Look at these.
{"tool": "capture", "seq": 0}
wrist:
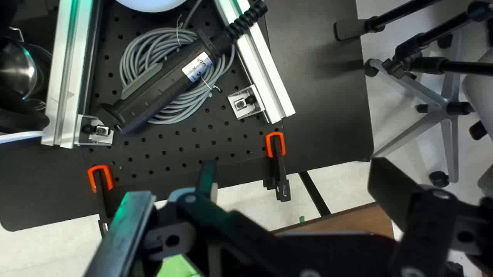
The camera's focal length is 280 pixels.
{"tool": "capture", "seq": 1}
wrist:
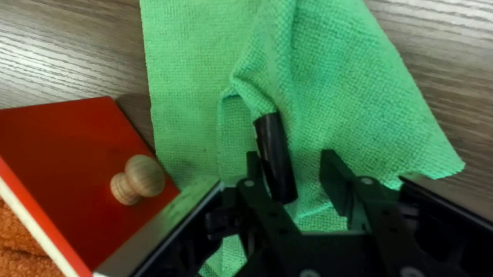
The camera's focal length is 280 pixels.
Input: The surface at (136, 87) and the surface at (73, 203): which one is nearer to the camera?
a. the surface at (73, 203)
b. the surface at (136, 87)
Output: a.
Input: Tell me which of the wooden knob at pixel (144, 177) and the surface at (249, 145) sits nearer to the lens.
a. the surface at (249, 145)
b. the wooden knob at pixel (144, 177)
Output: b.
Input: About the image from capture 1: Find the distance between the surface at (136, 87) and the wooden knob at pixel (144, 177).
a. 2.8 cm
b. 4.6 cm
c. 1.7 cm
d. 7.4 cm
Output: d.
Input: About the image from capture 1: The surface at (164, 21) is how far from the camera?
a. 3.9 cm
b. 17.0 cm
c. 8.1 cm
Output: b.
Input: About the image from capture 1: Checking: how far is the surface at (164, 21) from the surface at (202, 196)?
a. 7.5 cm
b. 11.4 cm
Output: b.
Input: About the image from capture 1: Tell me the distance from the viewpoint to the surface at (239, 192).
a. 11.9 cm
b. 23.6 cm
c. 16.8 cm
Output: a.
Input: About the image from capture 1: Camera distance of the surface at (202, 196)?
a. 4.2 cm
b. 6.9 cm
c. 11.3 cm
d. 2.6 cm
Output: c.
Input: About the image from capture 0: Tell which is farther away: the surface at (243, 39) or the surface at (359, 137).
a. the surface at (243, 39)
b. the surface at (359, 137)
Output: b.
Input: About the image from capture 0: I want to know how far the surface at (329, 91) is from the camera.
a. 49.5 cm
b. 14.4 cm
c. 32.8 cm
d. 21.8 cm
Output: a.
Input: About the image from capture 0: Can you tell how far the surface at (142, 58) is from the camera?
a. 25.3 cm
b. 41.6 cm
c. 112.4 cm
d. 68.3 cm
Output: b.
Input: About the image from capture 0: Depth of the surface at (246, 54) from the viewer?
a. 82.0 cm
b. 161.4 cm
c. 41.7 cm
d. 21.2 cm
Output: c.
